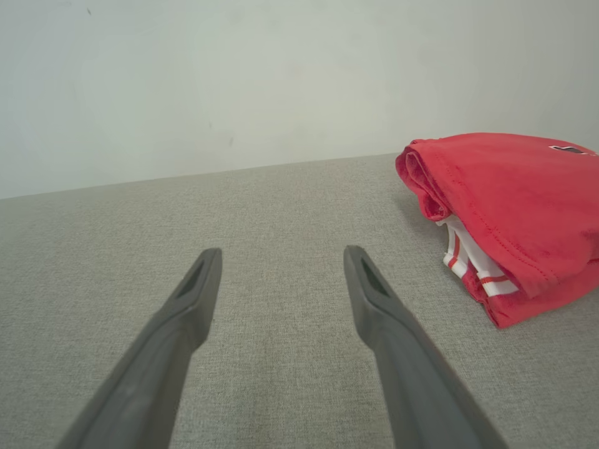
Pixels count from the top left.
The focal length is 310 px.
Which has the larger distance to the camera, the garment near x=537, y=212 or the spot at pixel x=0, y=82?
spot at pixel x=0, y=82

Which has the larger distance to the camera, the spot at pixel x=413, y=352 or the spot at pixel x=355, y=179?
spot at pixel x=355, y=179

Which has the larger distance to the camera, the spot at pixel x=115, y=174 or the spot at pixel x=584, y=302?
spot at pixel x=115, y=174

